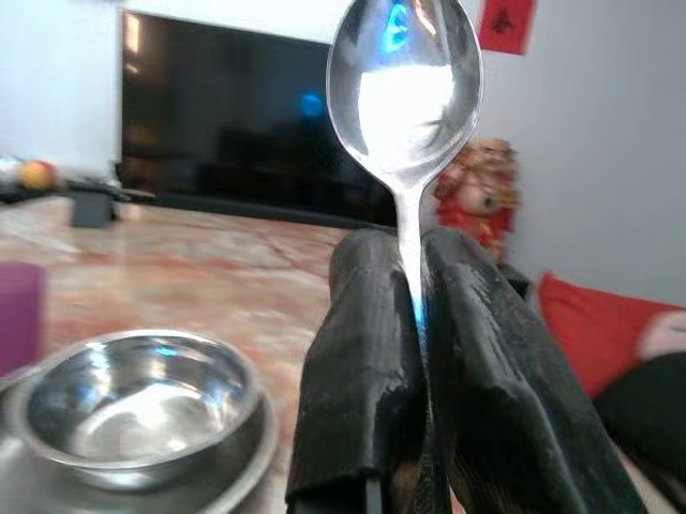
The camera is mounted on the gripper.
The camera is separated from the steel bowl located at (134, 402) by 0.31 m.
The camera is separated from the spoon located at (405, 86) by 0.11 m.
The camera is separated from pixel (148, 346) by 0.33 m.
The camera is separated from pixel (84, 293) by 0.51 m.
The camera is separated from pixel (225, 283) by 0.60 m.
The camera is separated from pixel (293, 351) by 0.44 m.
